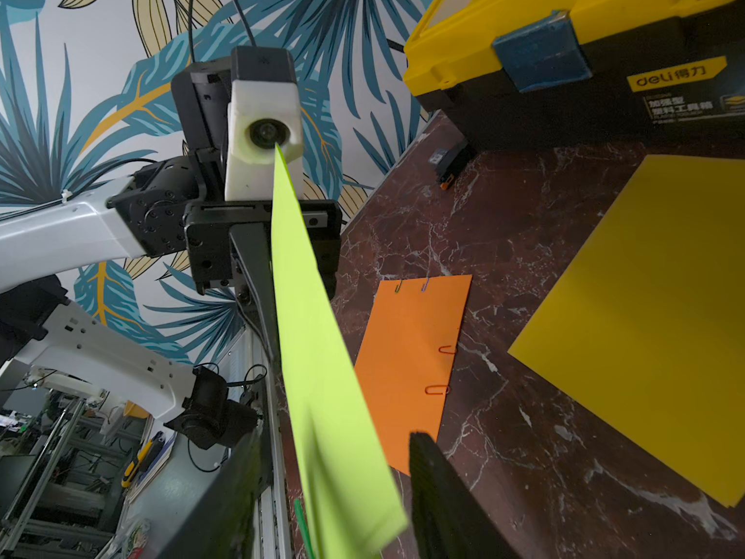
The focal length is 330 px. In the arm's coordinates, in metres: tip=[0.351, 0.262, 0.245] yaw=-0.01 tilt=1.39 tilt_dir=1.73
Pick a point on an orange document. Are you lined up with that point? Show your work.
Orange document: at (413, 329)
Going straight down, the gripper lands at: (333, 450)
Error right in the picture ≈ -0.082 m (measured in the arm's xy plane; from this camera angle, the point appears right of the landing spot)
Error up in the picture ≈ 0.221 m
Picture right, in the arm's axes = (cos(yaw), sin(yaw)) = (cos(-0.01), sin(-0.01)) = (1.000, -0.010)
Picture up, in the arm's axes = (-sin(yaw), cos(yaw)) = (0.010, 1.000)
Move = error right × picture right + error up × picture up = -0.082 × (1.000, -0.010) + 0.221 × (0.010, 1.000) = (-0.080, 0.222) m
Goal = tip + move = (0.351, 0.262) + (-0.080, 0.222) = (0.271, 0.484) m
Distance to move = √((-0.080)² + 0.222²) = 0.236 m
Lined up (within 0.02 m)? 0.236 ≥ 0.02, so no
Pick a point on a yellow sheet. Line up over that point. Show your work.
Yellow sheet: at (666, 333)
Going straight down, the gripper lands at: (333, 450)
Error right in the picture ≈ 0.112 m
Error up in the picture ≈ 0.108 m
Picture right, in the arm's axes = (cos(yaw), sin(yaw)) = (cos(-0.01), sin(-0.01)) = (1.000, -0.010)
Picture up, in the arm's axes = (-sin(yaw), cos(yaw)) = (0.010, 1.000)
Move = error right × picture right + error up × picture up = 0.112 × (1.000, -0.010) + 0.108 × (0.010, 1.000) = (0.113, 0.107) m
Goal = tip + move = (0.351, 0.262) + (0.113, 0.107) = (0.464, 0.369) m
Distance to move = √(0.113² + 0.107²) = 0.156 m
Already lined up (within 0.02 m)? 0.156 ≥ 0.02, so no
